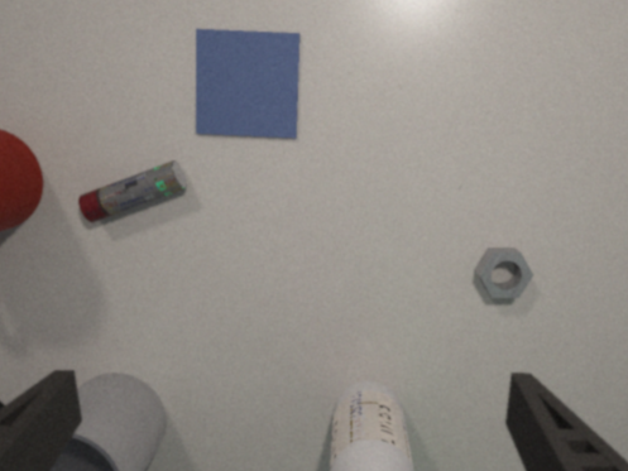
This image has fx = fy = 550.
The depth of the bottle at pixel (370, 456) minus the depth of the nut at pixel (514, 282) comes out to -58 mm.
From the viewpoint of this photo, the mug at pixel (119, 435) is 365 mm away.
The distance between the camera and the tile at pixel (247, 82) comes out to 373 mm.
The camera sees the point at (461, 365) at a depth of 406 mm.
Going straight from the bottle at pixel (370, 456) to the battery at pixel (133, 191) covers 227 mm.
